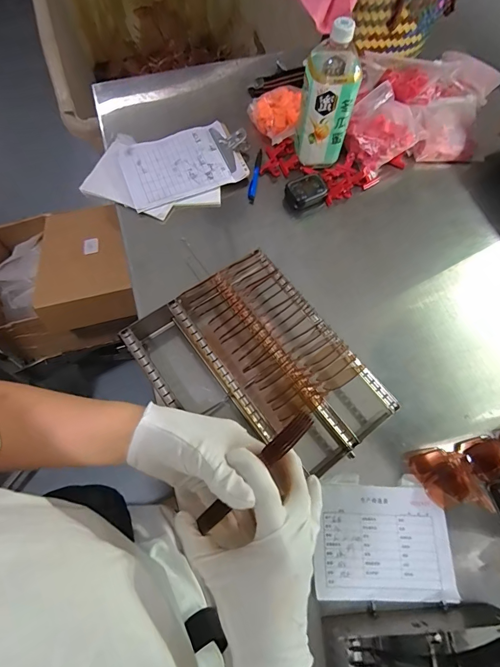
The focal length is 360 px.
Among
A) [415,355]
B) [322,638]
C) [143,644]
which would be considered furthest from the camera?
[415,355]

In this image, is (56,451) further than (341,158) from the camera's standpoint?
No

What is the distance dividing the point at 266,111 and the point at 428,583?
79.9 centimetres

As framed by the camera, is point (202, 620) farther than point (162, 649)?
Yes

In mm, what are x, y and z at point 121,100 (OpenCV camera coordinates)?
(-281, -508, 785)

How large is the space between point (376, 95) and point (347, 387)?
1.824ft

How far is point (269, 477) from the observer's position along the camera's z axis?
0.964 ft

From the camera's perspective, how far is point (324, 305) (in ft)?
1.925

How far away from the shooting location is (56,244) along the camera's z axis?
0.941 m

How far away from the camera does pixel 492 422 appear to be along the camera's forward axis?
52.6 centimetres

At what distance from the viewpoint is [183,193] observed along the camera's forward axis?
0.649m

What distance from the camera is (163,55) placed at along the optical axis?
1439mm

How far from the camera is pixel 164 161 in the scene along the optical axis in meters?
0.669

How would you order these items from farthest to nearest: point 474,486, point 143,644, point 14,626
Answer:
point 474,486 > point 143,644 > point 14,626

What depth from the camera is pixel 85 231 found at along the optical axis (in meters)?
0.924

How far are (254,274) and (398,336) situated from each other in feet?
0.853

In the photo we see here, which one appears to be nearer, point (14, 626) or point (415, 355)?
point (14, 626)

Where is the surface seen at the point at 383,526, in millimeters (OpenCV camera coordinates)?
(172, 249, 466)

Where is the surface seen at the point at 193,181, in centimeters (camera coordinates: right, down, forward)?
(-10.2, -27.7, 65.8)

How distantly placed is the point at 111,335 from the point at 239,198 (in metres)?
0.506

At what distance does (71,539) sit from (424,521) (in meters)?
0.428

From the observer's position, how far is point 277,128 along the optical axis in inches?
27.54

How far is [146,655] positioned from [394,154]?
30.67 inches
